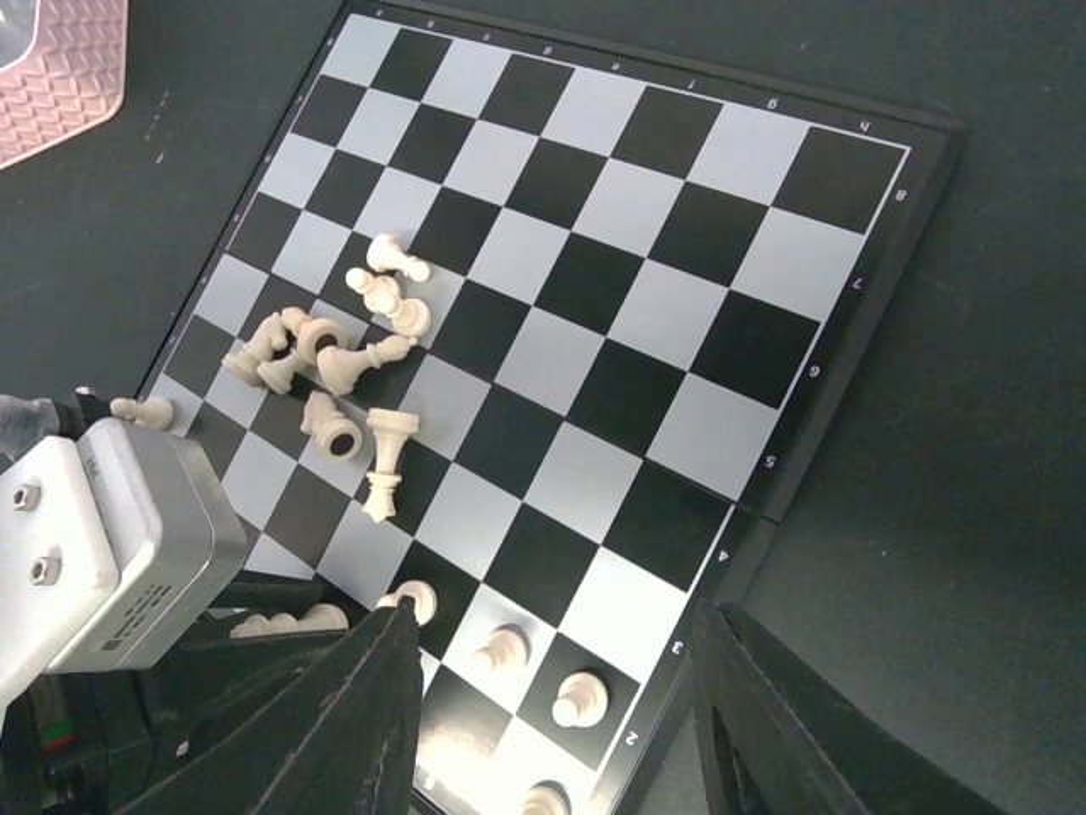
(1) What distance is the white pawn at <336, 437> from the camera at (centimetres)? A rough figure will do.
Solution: 25
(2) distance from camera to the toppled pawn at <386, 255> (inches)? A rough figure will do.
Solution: 10
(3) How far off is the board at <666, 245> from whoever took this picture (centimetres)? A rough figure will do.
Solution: 23
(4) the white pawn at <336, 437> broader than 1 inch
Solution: no
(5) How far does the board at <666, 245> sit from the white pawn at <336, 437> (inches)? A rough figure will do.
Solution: 5
